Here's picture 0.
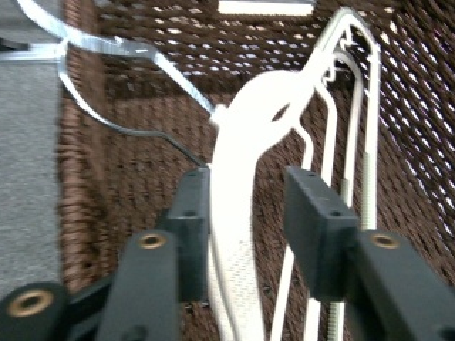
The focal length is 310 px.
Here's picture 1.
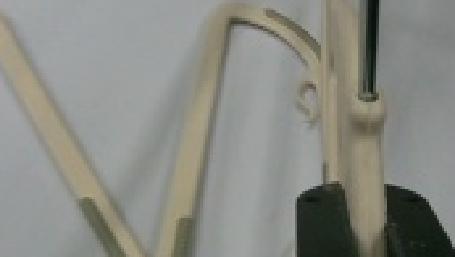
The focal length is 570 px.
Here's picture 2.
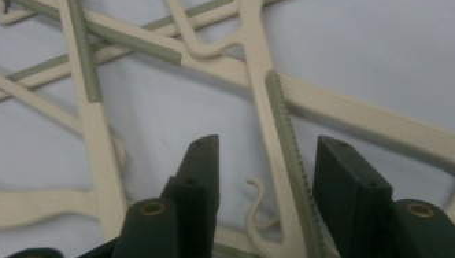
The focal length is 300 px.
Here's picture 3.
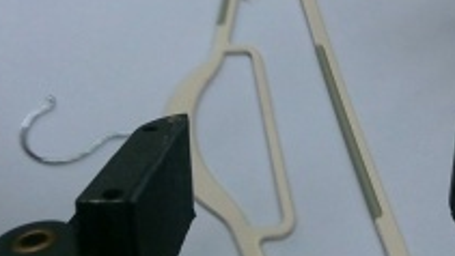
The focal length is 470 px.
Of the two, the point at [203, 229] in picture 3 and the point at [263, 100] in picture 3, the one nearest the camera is the point at [203, 229] in picture 3.
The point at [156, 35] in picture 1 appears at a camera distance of 0.320 m.
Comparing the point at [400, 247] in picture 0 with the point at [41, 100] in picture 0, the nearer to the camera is the point at [400, 247] in picture 0.
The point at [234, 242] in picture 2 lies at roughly 0.112 m from the camera.
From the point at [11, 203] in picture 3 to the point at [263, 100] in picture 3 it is 0.161 m.
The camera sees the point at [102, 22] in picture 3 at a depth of 0.367 m.
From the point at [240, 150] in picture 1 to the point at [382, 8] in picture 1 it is 0.127 m.
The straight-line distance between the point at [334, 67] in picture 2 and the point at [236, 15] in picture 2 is 0.059 m.
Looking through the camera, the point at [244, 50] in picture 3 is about 0.352 m away.
